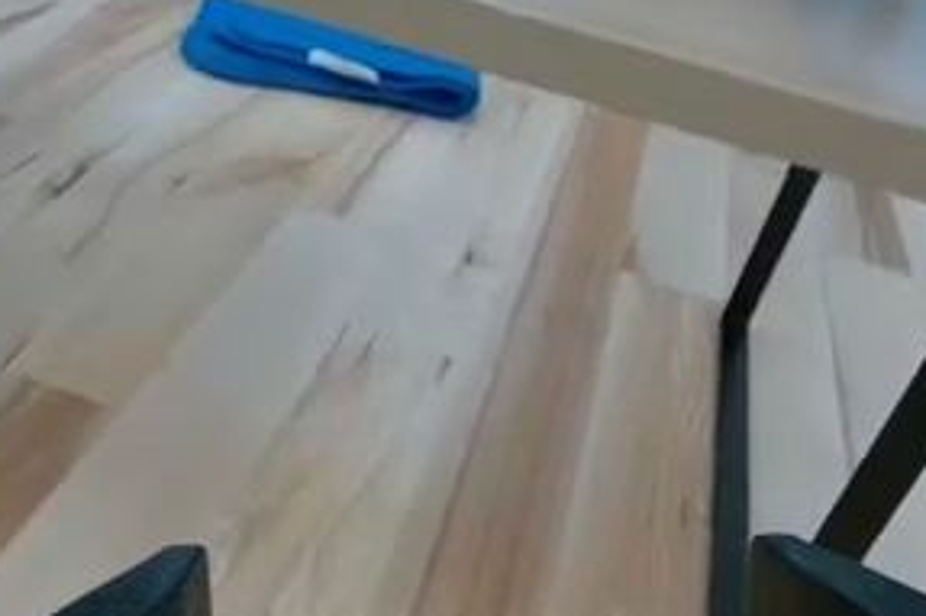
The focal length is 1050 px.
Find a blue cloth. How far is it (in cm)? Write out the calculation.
Location: (262, 49)
Edges: (192, 29), (477, 100)
Span in pixels = √((477 - 192)² + (100 - 29)²) = 294 px
Actual span ≈ 14.6 cm
Depth = focal length · actual span / span in pixels = 1050 · 14.6 / 294 = 52.1 cm
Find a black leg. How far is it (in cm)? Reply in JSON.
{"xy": [788, 204], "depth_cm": 38.8}
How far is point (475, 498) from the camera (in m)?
0.301
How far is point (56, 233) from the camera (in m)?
0.366
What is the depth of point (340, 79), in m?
0.512
